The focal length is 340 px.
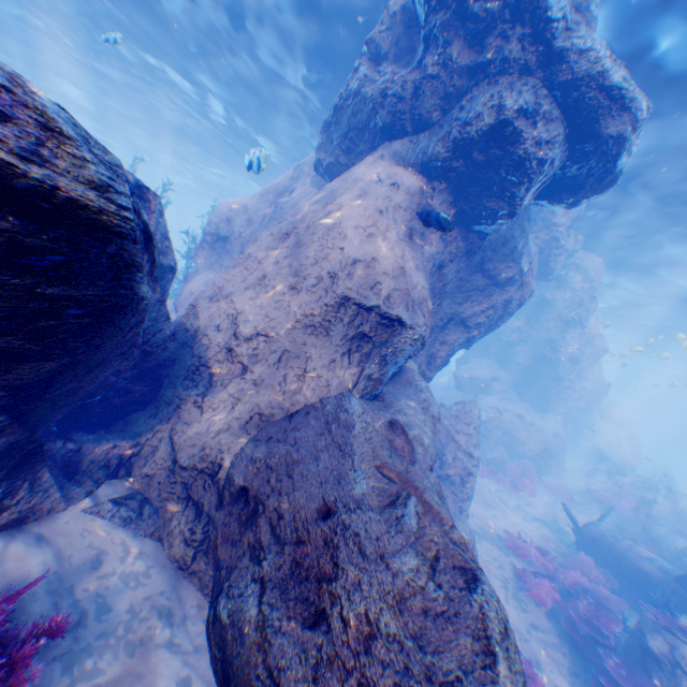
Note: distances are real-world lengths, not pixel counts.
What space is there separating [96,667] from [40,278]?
3481 mm

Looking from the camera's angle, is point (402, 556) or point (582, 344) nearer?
point (402, 556)

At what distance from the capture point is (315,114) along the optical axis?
15.2 m

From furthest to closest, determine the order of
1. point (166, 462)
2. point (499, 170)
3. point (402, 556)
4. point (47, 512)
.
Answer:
point (499, 170), point (166, 462), point (47, 512), point (402, 556)

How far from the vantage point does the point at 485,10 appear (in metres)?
5.98

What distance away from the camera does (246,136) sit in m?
20.1

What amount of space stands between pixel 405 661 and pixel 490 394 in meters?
20.8

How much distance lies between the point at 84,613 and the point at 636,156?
1648cm

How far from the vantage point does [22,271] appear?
2.31 m

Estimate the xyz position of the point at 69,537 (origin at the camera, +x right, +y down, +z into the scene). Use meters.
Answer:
(-3.05, 2.16, 3.82)

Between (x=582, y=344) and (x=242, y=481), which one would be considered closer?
(x=242, y=481)

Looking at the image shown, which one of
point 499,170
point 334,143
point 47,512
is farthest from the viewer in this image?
point 334,143

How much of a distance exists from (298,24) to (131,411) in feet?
40.4

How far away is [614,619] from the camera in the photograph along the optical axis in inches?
343

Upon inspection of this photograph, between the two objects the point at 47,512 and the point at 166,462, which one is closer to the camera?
the point at 47,512

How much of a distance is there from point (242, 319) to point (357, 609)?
4.20m

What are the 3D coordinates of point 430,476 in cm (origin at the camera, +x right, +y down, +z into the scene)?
(133, 201, 521)

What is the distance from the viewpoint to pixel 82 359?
3244mm

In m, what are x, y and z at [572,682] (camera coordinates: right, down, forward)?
(5.37, 7.93, 8.05)

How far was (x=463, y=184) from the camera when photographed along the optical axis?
7.26 meters

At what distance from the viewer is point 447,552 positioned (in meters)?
3.31

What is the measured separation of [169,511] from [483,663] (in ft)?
13.3

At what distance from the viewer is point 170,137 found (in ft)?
82.2
